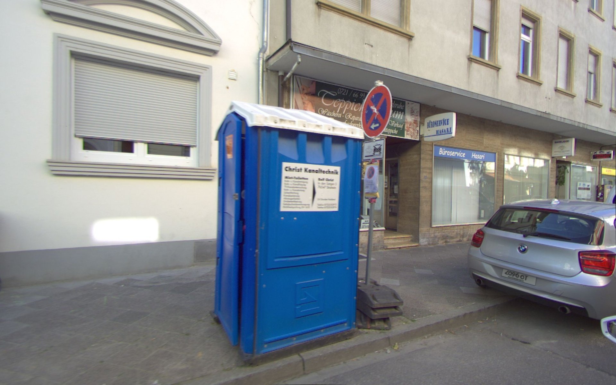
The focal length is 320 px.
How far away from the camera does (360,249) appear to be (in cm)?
710

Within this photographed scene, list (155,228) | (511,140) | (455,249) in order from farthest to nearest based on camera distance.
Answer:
(511,140)
(455,249)
(155,228)

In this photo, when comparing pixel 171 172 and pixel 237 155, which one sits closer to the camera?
pixel 237 155

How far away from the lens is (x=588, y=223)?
11.4 ft

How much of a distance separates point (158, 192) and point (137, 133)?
0.96 metres

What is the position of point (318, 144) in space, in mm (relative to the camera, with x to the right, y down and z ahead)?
(76, -442, 2880)

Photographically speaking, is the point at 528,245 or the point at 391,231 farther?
the point at 391,231

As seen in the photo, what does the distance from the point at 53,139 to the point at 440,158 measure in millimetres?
8843

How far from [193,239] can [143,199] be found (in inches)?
40.0

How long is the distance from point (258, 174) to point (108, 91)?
3831mm

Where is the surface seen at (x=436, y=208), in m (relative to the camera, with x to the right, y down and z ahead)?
(3.70, 0.39, 9.26)

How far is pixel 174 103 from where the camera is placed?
533 centimetres

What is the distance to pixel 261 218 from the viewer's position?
8.65 ft

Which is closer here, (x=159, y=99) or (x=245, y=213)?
(x=245, y=213)

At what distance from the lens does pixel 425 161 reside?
322 inches

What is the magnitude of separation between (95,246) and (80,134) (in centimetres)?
165

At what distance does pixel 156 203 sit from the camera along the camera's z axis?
5.08 metres

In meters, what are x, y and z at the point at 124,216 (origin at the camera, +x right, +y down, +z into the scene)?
(-2.85, 0.32, 4.83)

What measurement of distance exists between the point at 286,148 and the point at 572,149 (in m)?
14.5

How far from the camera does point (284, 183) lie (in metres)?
2.66

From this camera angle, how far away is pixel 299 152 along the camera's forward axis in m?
2.75

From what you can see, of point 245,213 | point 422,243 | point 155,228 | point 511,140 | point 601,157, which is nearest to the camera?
point 245,213

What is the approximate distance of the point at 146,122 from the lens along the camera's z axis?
5149 mm
